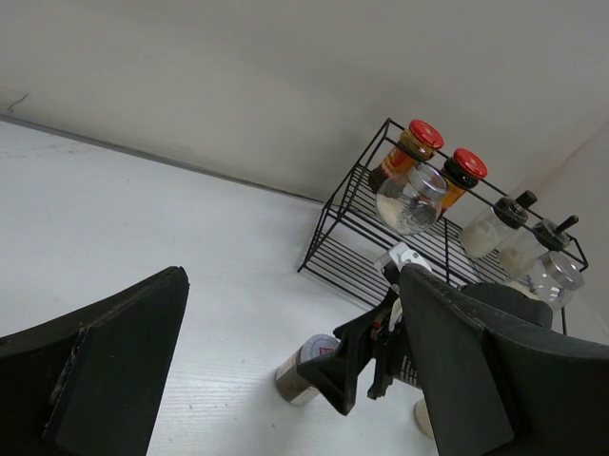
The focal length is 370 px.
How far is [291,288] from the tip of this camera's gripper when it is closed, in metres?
0.484

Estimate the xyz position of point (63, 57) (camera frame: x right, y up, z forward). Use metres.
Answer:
(-0.359, 0.259, 0.542)

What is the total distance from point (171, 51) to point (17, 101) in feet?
0.849

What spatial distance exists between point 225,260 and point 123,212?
0.563ft

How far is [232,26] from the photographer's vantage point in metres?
0.548

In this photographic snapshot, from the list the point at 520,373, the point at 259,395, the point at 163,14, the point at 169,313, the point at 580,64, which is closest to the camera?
the point at 520,373

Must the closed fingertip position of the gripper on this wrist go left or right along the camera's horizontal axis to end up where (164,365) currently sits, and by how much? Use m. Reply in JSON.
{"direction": "left", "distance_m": 0.042}

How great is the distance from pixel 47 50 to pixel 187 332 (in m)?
0.454

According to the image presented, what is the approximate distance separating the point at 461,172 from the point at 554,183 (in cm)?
46.1

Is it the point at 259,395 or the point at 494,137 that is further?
the point at 494,137

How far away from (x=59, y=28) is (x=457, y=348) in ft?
2.137

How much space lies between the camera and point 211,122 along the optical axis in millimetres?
659

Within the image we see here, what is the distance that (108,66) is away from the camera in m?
0.560

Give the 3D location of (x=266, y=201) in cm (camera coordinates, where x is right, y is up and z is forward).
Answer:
(-7.9, 6.2, 73.6)

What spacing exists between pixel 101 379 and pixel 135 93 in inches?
24.34

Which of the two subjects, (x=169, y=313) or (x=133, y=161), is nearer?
(x=169, y=313)

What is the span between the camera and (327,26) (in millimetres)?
569

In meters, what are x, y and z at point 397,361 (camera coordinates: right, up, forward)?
(0.087, -0.124, 0.360)

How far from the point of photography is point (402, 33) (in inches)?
23.45

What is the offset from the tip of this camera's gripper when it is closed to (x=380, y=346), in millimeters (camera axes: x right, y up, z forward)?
(76, -92, 207)

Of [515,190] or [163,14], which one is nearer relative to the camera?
[163,14]

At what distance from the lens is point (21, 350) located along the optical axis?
68 millimetres

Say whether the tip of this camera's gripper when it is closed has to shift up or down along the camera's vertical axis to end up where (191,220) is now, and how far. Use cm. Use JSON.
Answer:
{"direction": "up", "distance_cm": 3.7}

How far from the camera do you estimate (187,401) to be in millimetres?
442

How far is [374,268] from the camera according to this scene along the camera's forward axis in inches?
29.84

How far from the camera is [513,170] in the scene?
88.2cm

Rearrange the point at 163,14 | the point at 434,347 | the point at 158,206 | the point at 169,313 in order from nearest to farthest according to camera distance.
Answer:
the point at 434,347
the point at 169,313
the point at 163,14
the point at 158,206
